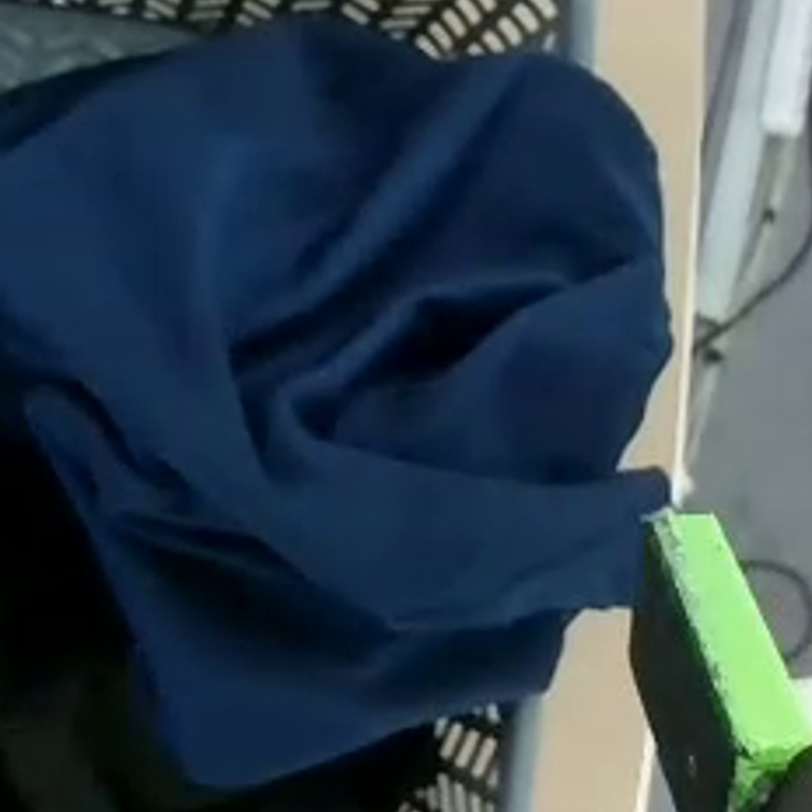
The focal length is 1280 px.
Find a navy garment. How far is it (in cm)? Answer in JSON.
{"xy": [313, 288], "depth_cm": 28.2}
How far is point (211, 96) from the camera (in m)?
0.317
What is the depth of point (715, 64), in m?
1.568
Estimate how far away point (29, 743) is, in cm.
27.7
